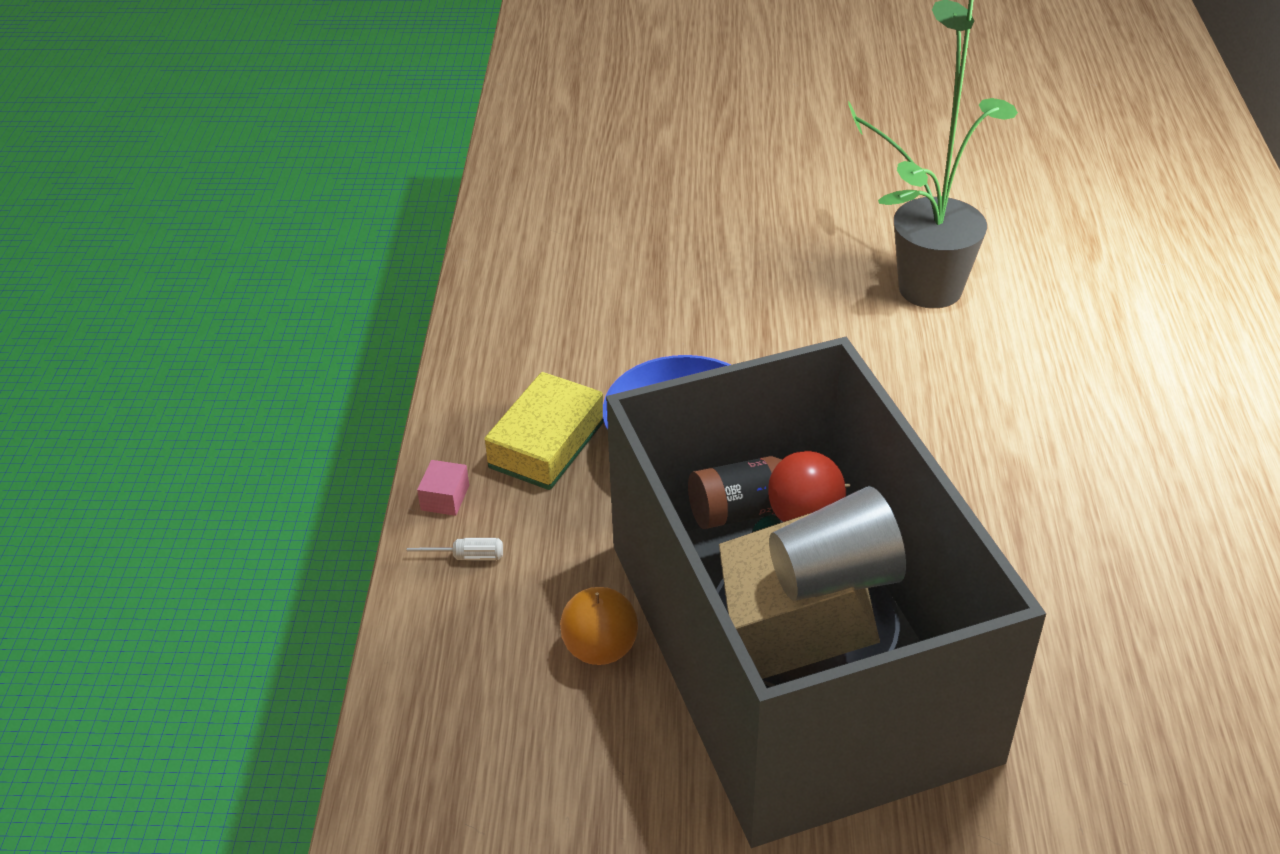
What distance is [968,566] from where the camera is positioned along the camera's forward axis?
100.9 cm

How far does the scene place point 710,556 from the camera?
1.20 metres

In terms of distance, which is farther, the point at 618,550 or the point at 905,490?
the point at 618,550

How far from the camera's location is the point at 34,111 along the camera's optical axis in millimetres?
2937

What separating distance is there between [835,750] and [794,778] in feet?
0.11

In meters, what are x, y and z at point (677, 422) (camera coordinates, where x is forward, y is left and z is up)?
(1.128, -0.029, 0.004)

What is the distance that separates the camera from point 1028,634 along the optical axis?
0.94 meters

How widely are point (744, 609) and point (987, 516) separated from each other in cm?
30.8

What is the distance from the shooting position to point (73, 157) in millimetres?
2808

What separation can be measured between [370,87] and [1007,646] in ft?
7.70

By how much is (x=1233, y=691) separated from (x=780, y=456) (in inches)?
15.34

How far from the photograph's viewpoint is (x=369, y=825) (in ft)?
3.35

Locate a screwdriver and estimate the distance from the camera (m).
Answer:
(471, 549), 1.188 m

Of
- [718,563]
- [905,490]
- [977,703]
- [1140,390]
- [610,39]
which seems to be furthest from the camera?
[610,39]

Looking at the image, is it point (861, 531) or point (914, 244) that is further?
point (914, 244)

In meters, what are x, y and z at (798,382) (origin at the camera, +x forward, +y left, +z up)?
(1.144, -0.126, 0.035)

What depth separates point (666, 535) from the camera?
1.02m

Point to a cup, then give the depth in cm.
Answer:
(839, 548), 97.9 cm

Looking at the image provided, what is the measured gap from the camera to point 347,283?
8.186 feet
